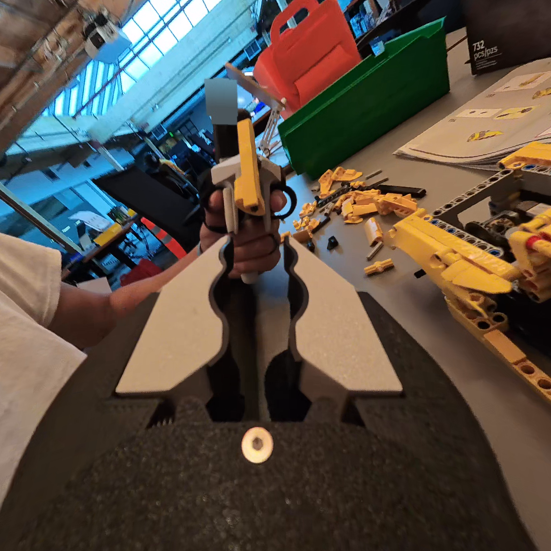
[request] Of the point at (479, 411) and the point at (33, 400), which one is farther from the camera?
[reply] point at (33, 400)
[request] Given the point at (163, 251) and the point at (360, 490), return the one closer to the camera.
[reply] point at (360, 490)
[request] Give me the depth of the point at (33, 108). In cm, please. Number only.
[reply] 380.9
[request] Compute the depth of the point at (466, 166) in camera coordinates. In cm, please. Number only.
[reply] 28.2
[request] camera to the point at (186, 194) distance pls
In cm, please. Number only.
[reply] 339.4
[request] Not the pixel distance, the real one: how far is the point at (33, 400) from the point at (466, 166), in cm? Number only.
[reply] 48.3
